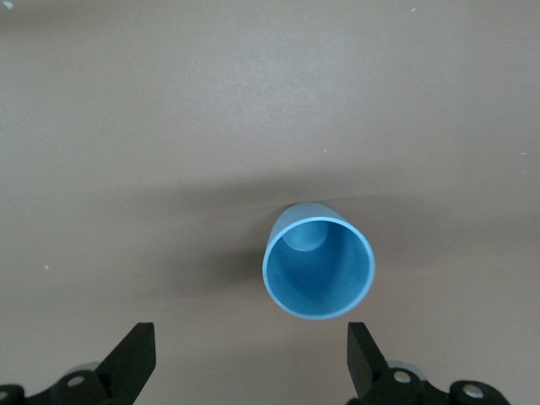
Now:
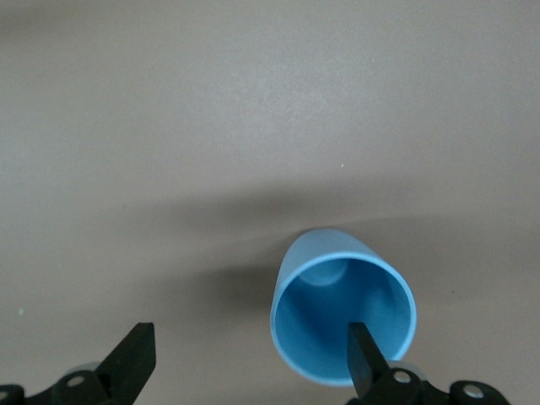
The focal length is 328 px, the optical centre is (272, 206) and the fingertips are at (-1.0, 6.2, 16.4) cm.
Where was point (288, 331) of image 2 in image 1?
[277, 282]
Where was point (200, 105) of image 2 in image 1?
[206, 95]
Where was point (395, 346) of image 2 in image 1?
[356, 292]
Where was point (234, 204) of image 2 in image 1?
[231, 181]
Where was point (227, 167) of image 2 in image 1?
[227, 149]
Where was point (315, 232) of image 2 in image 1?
[299, 206]
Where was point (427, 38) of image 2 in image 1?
[399, 45]
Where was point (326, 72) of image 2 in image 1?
[314, 71]
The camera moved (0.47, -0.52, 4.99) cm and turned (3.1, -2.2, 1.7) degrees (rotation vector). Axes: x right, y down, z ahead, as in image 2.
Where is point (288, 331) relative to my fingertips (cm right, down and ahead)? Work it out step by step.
Same point in image 1: (277, 282)
Lens distortion: small
Without the rotation = (277, 282) rotated by (-3.1, 2.2, -1.7) degrees = (292, 301)
Disparity in y = 301 - 331 = -30 px
Pixels from centre = 301 - 206 = 95 px
Depth = (focal length * move down - pixels from centre * move ahead) / disparity = (328 * (-0.52) - 95 * 4.99) / (-30) = (-170.56 - 474.05) / (-30) = -644.61 / (-30) = 21.5 cm
Right of the camera = (x - centre x) * depth / focal length = (288 - 272) * 21.5 / 328 = 1.0 cm
Down from the camera = (y - centre y) * depth / focal length = (331 - 206) * 21.5 / 328 = 8.2 cm
From the fingertips = (right, down, depth) - fingertips = (1.0, 8.2, 21.5) - (-1.0, 6.2, 16.4) = (2.0, 2.0, 5.1) cm
Between the fingers? no
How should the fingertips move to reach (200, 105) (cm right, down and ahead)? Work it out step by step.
Same point in image 1: (206, 95)
Lens distortion: small
Without the rotation = (206, 95) rotated by (-3.1, 2.2, -1.7) degrees = (217, 117)
Disparity in x = 217 - 200 = 17 px
Pixels from centre = 217 - 272 = -55 px
Depth = (focal length * move right - pixels from centre * move ahead) / disparity = (328 * 0.47 - (-55) * 4.99) / 17 = (154.16 - (-274.45)) / 17 = 428.61 / 17 = 25.2 cm
Right of the camera = (x - centre x) * depth / focal length = (200 - 272) * 25.2 / 328 = -5.5 cm
Down from the camera = (y - centre y) * depth / focal length = (105 - 206) * 25.2 / 328 = -7.8 cm
From the fingertips = (right, down, depth) - fingertips = (-5.5, -7.8, 25.2) - (-1.0, 6.2, 16.4) = (-4.5, -14.0, 8.8) cm
Between the fingers? no
